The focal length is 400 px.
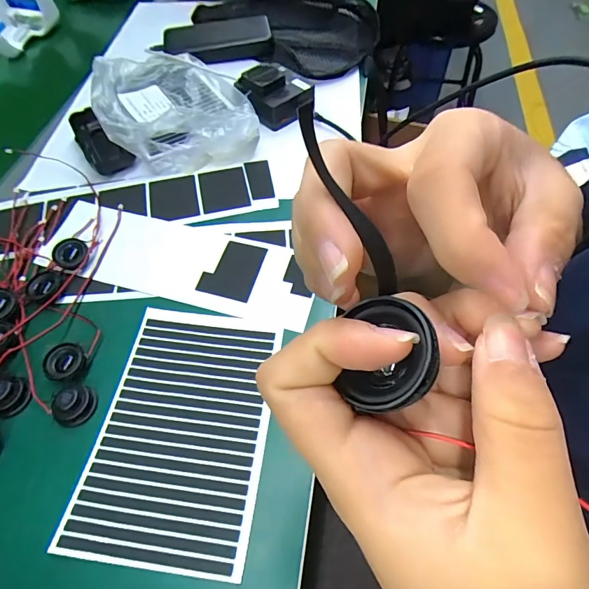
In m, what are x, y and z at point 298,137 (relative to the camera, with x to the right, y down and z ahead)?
(0.004, -0.198, 0.503)

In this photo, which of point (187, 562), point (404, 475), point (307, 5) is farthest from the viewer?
point (307, 5)

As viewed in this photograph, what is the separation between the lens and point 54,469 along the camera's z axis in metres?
0.28

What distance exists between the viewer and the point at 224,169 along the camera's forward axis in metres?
0.44

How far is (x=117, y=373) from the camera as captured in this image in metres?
0.32

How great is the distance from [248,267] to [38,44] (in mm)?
586

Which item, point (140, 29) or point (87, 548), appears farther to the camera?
point (140, 29)

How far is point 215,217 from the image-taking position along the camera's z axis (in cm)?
40.4

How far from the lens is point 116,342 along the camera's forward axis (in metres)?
0.33

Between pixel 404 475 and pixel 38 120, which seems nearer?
pixel 404 475

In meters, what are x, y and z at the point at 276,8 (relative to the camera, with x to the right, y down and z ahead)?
(-0.029, -0.452, 0.633)

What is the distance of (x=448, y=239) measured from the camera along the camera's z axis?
0.10 metres

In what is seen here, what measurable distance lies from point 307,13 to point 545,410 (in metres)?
0.72

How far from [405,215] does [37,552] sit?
305mm

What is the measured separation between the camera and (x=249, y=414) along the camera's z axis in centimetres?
29.8

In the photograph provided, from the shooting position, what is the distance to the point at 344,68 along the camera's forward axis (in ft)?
1.79

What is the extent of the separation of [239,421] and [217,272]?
0.14 m

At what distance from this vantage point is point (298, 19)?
2.046 feet

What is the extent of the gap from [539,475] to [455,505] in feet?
0.07

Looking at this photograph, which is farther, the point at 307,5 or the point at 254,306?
the point at 307,5

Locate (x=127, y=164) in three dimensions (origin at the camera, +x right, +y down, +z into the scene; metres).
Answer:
(-0.184, -0.143, 0.439)

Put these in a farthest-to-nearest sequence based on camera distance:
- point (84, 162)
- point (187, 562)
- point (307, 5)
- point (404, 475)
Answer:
point (307, 5)
point (84, 162)
point (187, 562)
point (404, 475)
